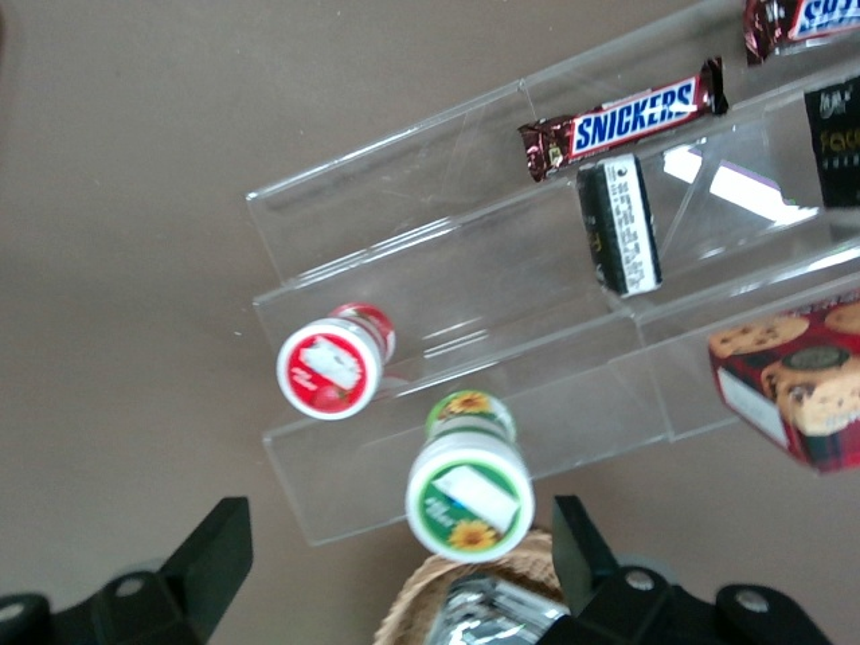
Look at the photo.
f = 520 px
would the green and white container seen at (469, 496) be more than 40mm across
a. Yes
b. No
a. Yes
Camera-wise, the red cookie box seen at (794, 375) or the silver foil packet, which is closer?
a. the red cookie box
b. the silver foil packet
a. the red cookie box
